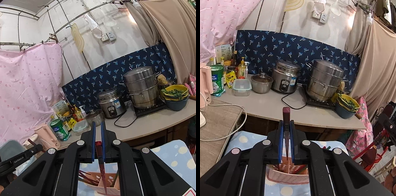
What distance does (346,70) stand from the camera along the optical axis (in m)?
1.046

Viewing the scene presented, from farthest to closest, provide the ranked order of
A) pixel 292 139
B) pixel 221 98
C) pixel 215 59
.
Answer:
1. pixel 215 59
2. pixel 221 98
3. pixel 292 139

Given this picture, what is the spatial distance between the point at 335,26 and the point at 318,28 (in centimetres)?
23.9

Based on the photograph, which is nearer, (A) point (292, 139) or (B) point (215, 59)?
(A) point (292, 139)

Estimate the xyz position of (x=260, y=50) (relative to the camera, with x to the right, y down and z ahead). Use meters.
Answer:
(-0.384, -0.498, 0.913)

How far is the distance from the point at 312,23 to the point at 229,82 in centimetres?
105.1

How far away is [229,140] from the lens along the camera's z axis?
0.391 meters

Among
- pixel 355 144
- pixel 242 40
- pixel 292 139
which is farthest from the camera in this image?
pixel 355 144

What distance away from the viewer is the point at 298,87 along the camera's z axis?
1.098 m

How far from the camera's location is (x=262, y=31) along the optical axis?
0.801m

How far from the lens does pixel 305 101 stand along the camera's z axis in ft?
2.902

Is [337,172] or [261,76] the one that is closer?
[337,172]

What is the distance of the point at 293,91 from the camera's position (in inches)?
36.16

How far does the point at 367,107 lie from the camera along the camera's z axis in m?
1.216

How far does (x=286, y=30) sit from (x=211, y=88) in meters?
0.930

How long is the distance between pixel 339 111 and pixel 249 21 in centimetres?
131.5

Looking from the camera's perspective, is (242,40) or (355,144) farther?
(355,144)

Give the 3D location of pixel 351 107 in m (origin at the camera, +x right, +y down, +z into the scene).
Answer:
(0.431, 0.075, 0.730)

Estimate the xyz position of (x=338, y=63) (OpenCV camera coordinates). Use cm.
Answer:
(47.0, -38.6, 106.0)

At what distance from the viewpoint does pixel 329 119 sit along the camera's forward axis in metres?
0.748

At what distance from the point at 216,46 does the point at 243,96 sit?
1.776 feet

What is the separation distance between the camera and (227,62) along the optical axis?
2.379ft

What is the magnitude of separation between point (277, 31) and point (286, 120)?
1.113 m
